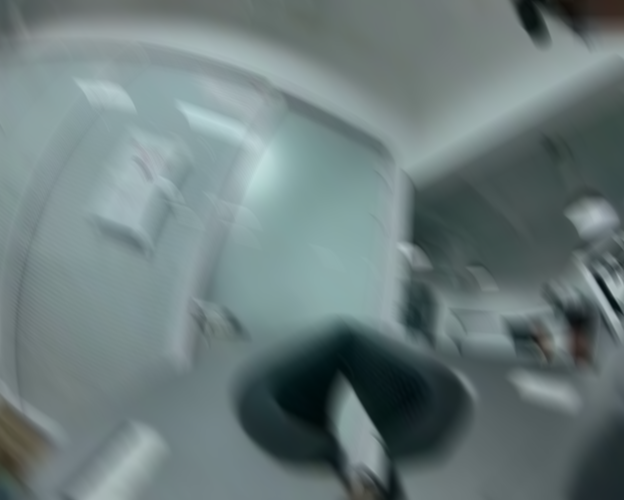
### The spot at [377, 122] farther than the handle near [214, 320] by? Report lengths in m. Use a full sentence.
The distance from the camera to the spot at [377, 122] exceeds that to the handle near [214, 320] by 0.385 metres.

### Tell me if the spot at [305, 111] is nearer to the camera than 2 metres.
yes

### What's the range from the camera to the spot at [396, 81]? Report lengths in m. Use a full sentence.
The spot at [396, 81] appears at a camera distance of 1.331 metres.

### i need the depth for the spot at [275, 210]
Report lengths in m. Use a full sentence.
The spot at [275, 210] has a depth from the camera of 0.886 metres.

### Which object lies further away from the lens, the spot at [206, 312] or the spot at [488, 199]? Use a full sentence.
In this photo, of the spot at [206, 312] and the spot at [488, 199], the more distant one is the spot at [488, 199].

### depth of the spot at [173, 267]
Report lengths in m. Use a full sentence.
Measured from the camera, the spot at [173, 267] is 0.703 metres away.

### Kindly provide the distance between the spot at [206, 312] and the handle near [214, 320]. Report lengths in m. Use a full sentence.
The segment joining the spot at [206, 312] and the handle near [214, 320] has a length of 0.046 metres.

